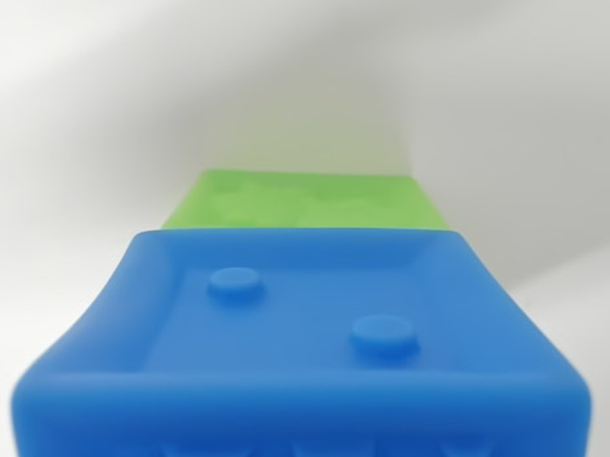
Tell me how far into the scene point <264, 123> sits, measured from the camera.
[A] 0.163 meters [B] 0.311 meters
A

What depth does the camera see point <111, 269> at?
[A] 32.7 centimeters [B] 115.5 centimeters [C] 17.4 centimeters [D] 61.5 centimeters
C

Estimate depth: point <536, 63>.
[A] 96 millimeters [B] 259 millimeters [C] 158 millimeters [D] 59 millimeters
C

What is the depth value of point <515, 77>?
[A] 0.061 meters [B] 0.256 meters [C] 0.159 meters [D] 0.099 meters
C

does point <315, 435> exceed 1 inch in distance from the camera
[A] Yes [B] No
A

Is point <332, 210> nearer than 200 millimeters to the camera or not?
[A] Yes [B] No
A

